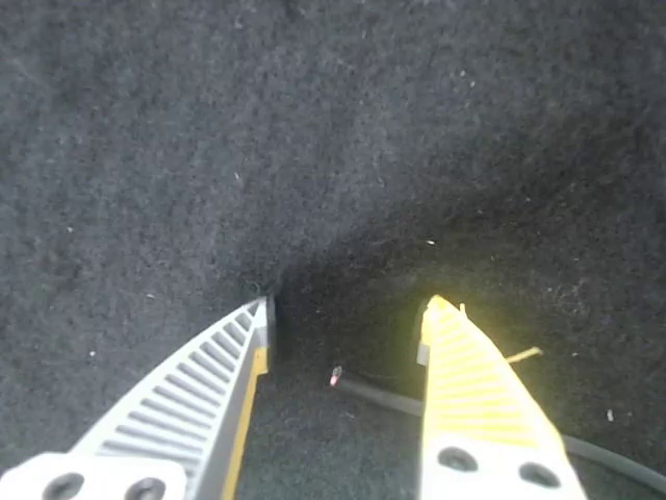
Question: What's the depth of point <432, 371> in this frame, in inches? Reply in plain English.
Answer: Along the camera's viewing axis, point <432, 371> is 3.8 in out.

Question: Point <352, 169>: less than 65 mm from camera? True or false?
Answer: false

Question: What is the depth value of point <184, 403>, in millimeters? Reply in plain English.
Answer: The depth of point <184, 403> is 87 mm.

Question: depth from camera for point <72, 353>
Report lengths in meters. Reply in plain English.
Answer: Point <72, 353> sits 0.121 m from the camera.

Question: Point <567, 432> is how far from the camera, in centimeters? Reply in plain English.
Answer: Relative to the camera, point <567, 432> sits at a depth of 12.9 cm.

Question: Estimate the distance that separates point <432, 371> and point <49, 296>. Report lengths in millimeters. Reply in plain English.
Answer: Straight-line distance, point <432, 371> to point <49, 296>: 94 mm.

